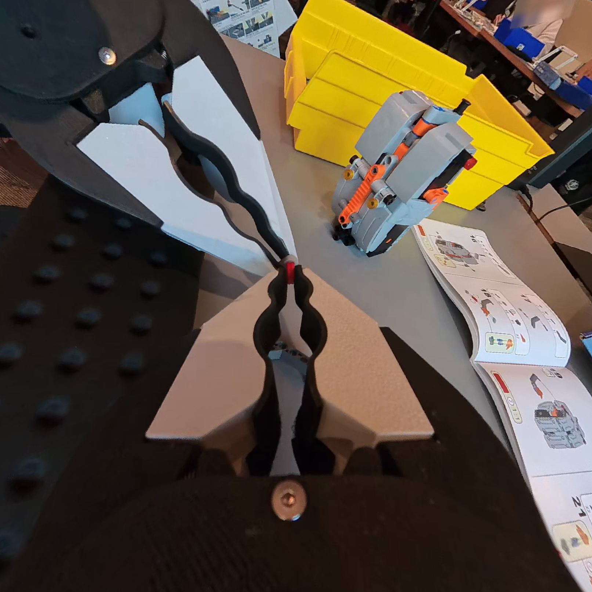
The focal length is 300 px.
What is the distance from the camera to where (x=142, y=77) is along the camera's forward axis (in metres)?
0.12

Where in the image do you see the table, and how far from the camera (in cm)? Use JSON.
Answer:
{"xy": [380, 285], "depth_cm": 26.5}

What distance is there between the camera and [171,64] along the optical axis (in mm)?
123

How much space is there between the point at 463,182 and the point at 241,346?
395 mm

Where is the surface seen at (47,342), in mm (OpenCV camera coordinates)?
(-110, 21, 131)

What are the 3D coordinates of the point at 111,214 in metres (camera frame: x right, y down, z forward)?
(-0.112, -0.049, 0.179)

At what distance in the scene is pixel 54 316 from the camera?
0.14 metres

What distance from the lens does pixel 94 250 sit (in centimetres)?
16.2

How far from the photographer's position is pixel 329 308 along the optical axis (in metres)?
0.10

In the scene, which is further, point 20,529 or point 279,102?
point 279,102

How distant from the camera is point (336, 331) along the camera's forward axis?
93mm

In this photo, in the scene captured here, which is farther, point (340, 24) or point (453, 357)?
point (340, 24)

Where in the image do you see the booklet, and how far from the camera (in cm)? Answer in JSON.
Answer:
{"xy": [537, 380], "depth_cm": 25.5}

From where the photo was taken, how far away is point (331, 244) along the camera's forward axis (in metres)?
0.27

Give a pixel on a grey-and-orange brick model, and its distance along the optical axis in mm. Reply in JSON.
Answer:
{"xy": [395, 174], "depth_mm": 209}

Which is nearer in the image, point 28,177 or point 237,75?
point 237,75

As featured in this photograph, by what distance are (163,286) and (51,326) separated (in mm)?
53

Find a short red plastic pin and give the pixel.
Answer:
(289, 270)

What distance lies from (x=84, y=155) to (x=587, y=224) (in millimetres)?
4154

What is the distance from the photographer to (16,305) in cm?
13.5

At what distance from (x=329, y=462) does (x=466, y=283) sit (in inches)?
8.65
